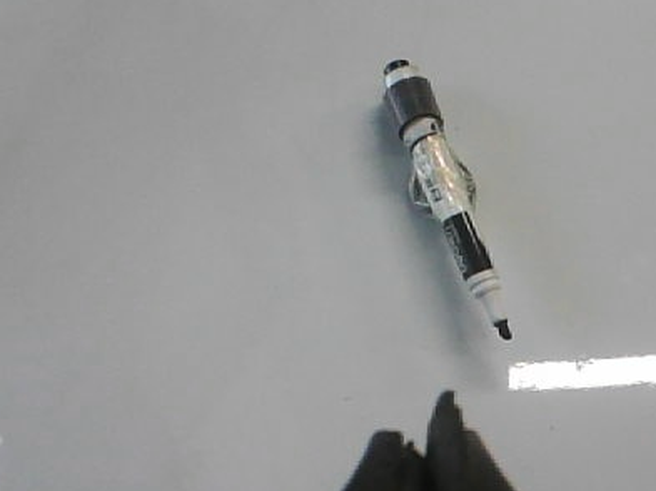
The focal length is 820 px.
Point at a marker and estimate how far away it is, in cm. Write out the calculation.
Position in the image: (439, 184)
Opposite edges: (386, 66), (510, 336)
Apparent span = √((510 - 386)² + (336 - 66)²) = 297 px
Physical span ≈ 13.6 cm
Distance from the camera = focal length · physical span / apparent span = 820 · 13.6 / 297 = 37.5 cm
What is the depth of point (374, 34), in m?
0.403
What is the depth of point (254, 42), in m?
0.404
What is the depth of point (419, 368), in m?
0.373
